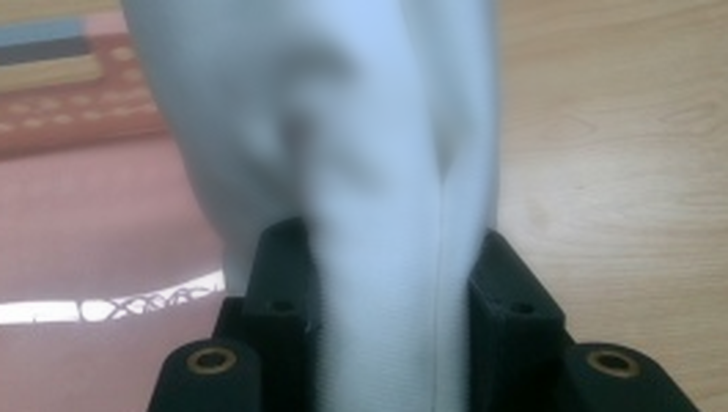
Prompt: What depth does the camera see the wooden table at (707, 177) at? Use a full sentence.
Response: The distance from the camera to the wooden table at (707, 177) is 34.6 centimeters.

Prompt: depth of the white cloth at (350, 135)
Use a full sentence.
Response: Seen from the camera, the white cloth at (350, 135) lies at a depth of 8.1 centimeters.

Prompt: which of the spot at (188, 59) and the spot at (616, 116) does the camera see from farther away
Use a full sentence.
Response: From the camera's viewpoint, the farther of the spot at (188, 59) and the spot at (616, 116) is the spot at (616, 116).

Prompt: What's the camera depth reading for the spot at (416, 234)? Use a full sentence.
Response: The scene depth at the spot at (416, 234) is 8.1 centimeters.

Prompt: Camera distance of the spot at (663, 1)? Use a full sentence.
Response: The spot at (663, 1) is at a depth of 38.0 centimeters.

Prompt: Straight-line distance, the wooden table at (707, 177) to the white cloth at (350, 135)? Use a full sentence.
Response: The wooden table at (707, 177) and the white cloth at (350, 135) are 32.9 centimeters apart.

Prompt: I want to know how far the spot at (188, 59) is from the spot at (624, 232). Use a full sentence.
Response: The spot at (188, 59) and the spot at (624, 232) sit about 29.6 centimeters from each other.

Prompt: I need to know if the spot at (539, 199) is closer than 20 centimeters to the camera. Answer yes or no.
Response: No

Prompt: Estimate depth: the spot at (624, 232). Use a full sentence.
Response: From the lens, the spot at (624, 232) is about 33.2 centimeters away.

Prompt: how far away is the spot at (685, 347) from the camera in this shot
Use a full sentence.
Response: The spot at (685, 347) has a depth from the camera of 31.6 centimeters.

